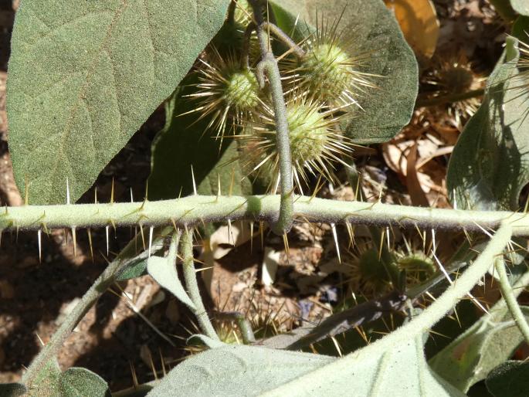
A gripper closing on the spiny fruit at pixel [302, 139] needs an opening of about 2.8 cm.
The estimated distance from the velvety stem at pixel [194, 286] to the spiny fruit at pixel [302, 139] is 5.4 cm.
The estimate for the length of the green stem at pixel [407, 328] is 7.7 cm.
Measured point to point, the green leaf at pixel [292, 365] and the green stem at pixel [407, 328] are 3.2 cm apart.
